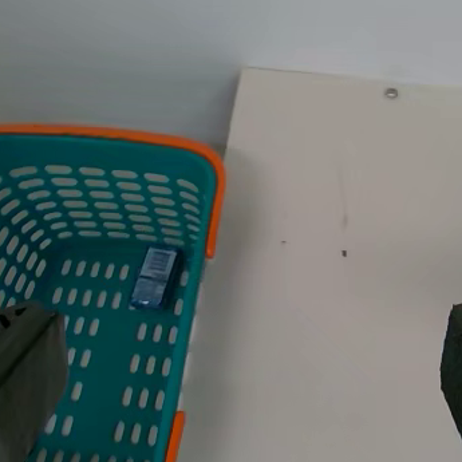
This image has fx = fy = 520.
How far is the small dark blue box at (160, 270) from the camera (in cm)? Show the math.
True size ≈ 7.8 cm
Opposite edges: (148, 308), (168, 247)
Apparent size = √((168 - 148)² + (308 - 247)²) = 64 px
Depth = focal length · true size / apparent size = 520 · 7.8 / 64 = 63.4 cm
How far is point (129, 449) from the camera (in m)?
0.543
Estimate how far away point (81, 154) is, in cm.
50.8
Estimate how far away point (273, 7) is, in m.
0.518
